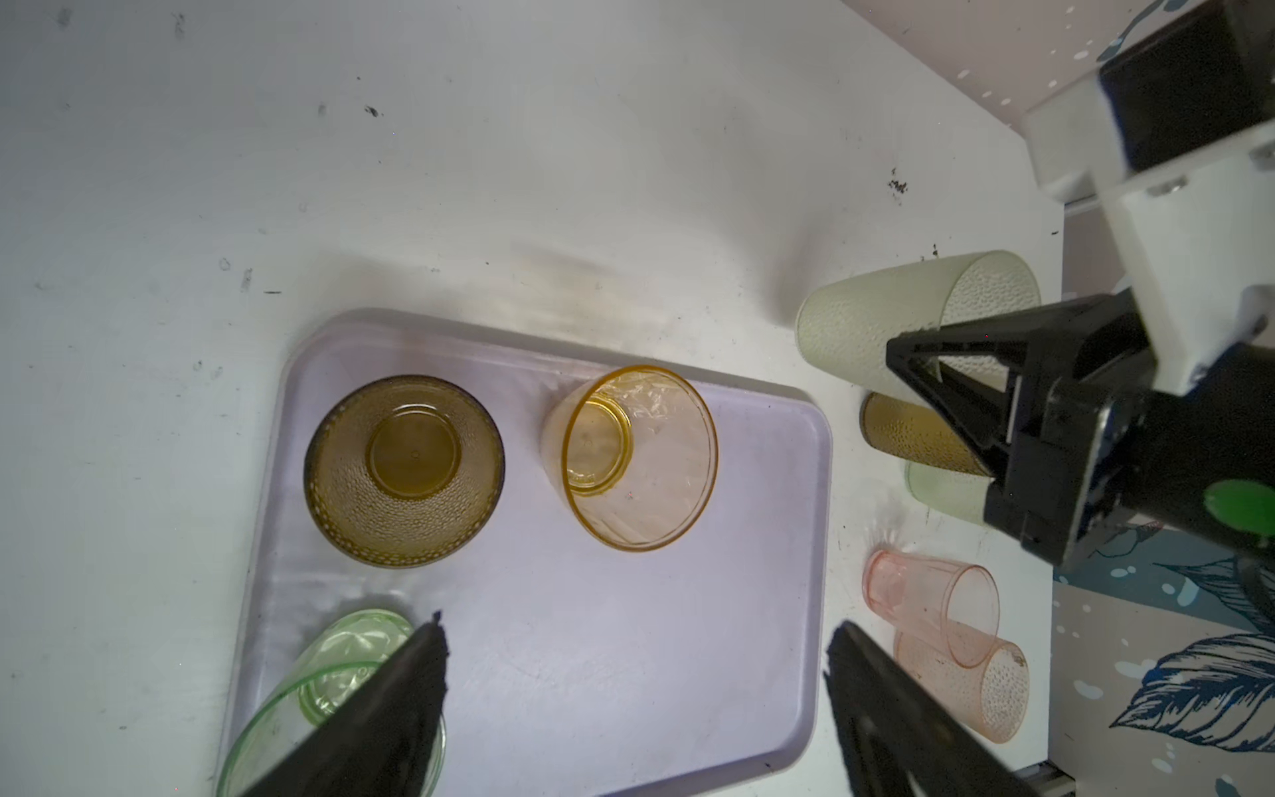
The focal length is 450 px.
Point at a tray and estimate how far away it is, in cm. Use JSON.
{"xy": [635, 668], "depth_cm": 30.7}
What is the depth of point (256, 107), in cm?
23.1
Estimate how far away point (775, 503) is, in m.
0.364
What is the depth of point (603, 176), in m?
0.313
